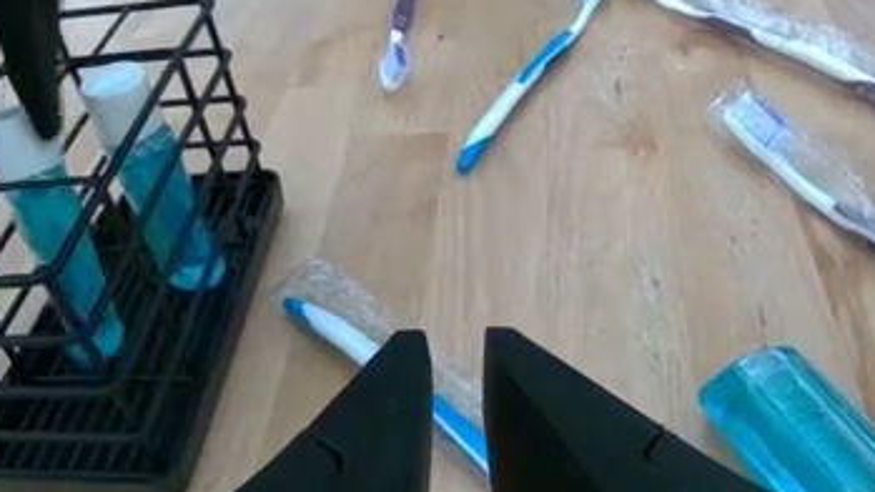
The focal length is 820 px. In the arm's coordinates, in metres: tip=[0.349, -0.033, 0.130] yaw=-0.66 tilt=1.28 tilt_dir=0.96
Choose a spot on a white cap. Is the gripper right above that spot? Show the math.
White cap: pixel (18, 151)
Going straight down, the gripper lands: below the image
Offset right in the image: about -0.131 m
Offset up in the image: about 0.140 m
Image right, in the arm's axes = (cos(yaw), sin(yaw)) = (cos(-0.66), sin(-0.66)) = (0.790, -0.613)
Image up, in the arm's axes = (-sin(yaw), cos(yaw)) = (0.613, 0.790)
Move = offset right * image right + offset up * image up = -0.131 * (0.790, -0.613) + 0.140 * (0.613, 0.790) = (-0.018, 0.191) m
Goal = tip + move = (0.349, -0.033) + (-0.018, 0.191) = (0.331, 0.158) m
Length of the move = sqrt((-0.018)^2 + 0.191^2) = 0.192 m
Lined up (within 0.02 m)? 0.192 >= 0.02, so no
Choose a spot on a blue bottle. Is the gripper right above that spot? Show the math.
Blue bottle: pixel (119, 81)
Going straight down, the gripper lands: below the image
Offset right in the image: about -0.098 m
Offset up in the image: about 0.157 m
Image right, in the arm's axes = (cos(yaw), sin(yaw)) = (cos(-0.66), sin(-0.66)) = (0.790, -0.613)
Image up, in the arm's axes = (-sin(yaw), cos(yaw)) = (0.613, 0.790)
Move = offset right * image right + offset up * image up = -0.098 * (0.790, -0.613) + 0.157 * (0.613, 0.790) = (0.019, 0.184) m
Goal = tip + move = (0.349, -0.033) + (0.019, 0.184) = (0.368, 0.151) m
Length of the move = sqrt(0.019^2 + 0.184^2) = 0.185 m
Lined up (within 0.02 m)? 0.185 >= 0.02, so no
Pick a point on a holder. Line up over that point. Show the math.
Holder: pixel (68, 430)
Going straight down, the gripper lands: below the image
Offset right in the image: about -0.132 m
Offset up in the image: about 0.095 m
Image right, in the arm's axes = (cos(yaw), sin(yaw)) = (cos(-0.66), sin(-0.66)) = (0.790, -0.613)
Image up, in the arm's axes = (-sin(yaw), cos(yaw)) = (0.613, 0.790)
Move = offset right * image right + offset up * image up = -0.132 * (0.790, -0.613) + 0.095 * (0.613, 0.790) = (-0.046, 0.156) m
Goal = tip + move = (0.349, -0.033) + (-0.046, 0.156) = (0.303, 0.123) m
Length of the move = sqrt((-0.046)^2 + 0.156^2) = 0.163 m
Lined up before the move (within 0.02 m)? 0.163 >= 0.02, so no
